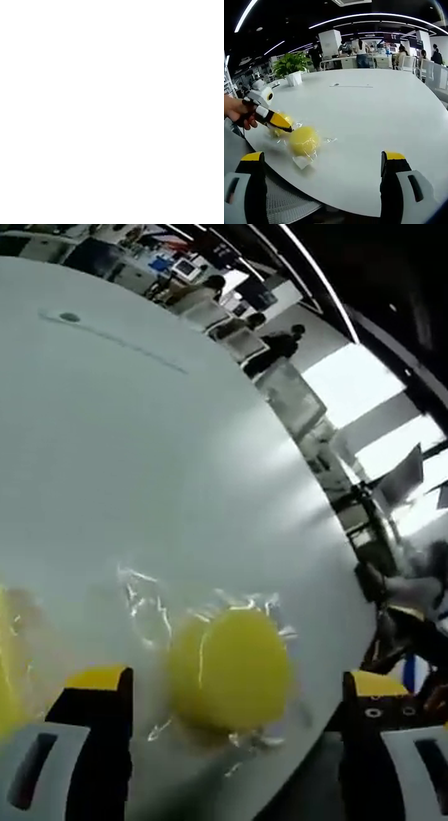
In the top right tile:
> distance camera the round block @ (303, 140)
8.6 inches
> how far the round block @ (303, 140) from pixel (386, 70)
43.5 inches
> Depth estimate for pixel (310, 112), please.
16.2 inches
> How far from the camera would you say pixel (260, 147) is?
9.9 inches
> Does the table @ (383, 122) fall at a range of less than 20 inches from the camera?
yes
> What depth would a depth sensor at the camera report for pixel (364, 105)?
15.7 inches
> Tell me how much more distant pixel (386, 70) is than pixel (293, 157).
28.4 inches
